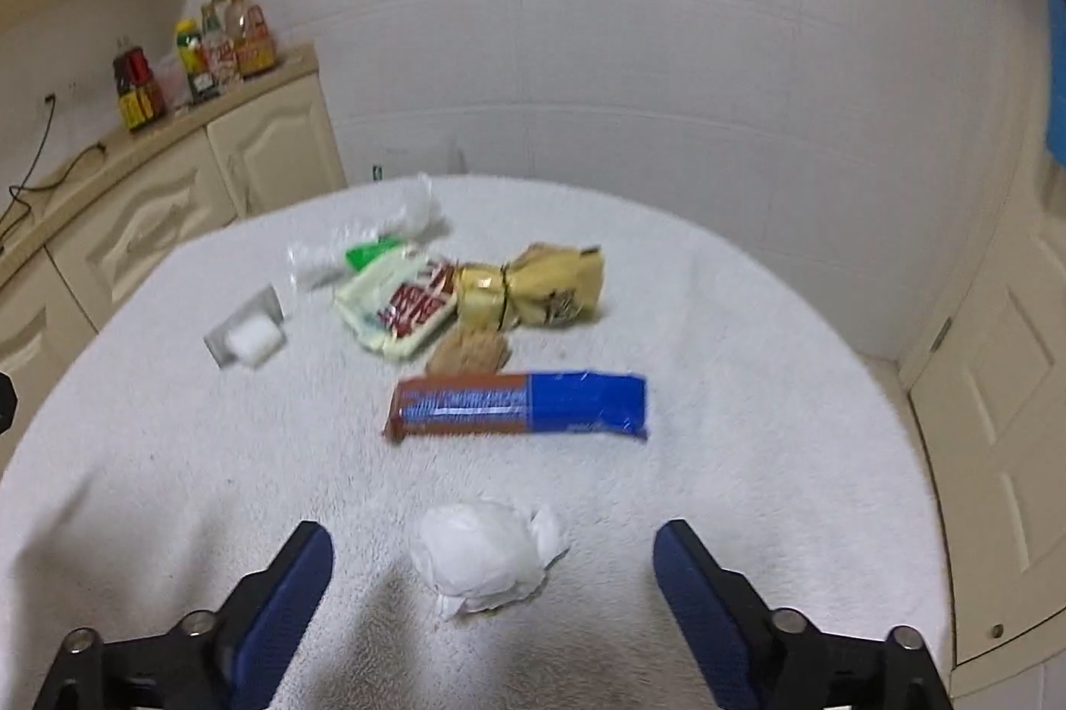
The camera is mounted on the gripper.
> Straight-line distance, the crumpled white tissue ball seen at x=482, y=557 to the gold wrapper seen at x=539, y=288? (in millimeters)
Around 121 millimeters.
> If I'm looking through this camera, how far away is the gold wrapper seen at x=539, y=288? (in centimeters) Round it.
20 centimeters or so.
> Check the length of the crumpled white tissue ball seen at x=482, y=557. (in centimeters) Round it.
About 5 centimeters, I think.
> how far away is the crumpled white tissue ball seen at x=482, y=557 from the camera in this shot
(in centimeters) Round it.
13 centimeters or so.
